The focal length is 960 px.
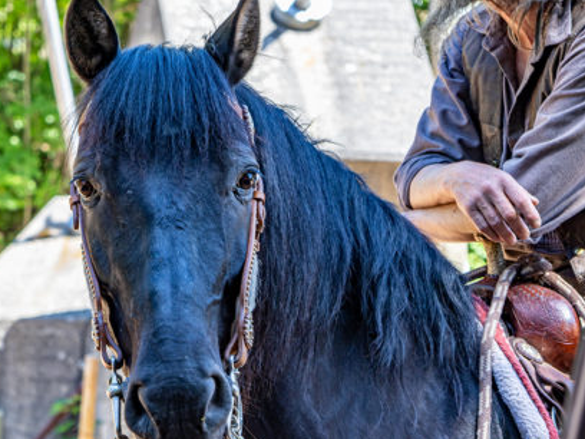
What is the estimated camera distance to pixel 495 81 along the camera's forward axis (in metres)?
2.47

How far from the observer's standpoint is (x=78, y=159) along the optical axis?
1743mm

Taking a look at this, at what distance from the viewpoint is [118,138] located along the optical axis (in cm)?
168

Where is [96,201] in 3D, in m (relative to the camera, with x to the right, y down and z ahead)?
(-0.35, -0.03, 1.68)

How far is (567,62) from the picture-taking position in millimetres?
2227

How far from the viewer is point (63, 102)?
584 cm

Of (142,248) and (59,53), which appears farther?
(59,53)

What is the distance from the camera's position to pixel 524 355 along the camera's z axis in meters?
2.12

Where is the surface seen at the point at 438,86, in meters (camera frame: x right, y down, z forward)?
(0.39, -0.36, 2.65)

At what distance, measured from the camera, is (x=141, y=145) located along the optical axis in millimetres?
1655

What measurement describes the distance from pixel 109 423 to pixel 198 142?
4705 millimetres

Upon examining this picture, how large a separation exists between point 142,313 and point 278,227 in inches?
15.3

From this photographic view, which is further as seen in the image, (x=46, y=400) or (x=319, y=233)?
(x=46, y=400)

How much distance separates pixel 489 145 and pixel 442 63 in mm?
299

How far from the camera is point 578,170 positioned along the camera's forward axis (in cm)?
214

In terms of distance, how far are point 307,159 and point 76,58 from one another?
1.64 ft

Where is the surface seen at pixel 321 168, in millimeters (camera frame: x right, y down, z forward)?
(59, -103, 1970)

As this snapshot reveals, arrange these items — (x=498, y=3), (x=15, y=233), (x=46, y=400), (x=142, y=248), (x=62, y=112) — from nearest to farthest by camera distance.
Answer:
(x=142, y=248) < (x=498, y=3) < (x=62, y=112) < (x=46, y=400) < (x=15, y=233)

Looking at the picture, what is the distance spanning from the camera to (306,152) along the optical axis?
1952 millimetres

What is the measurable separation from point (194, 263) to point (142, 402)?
0.25 m

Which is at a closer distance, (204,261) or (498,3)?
(204,261)

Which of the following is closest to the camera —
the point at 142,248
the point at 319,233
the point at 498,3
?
the point at 142,248

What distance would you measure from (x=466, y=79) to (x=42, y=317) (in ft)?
16.0
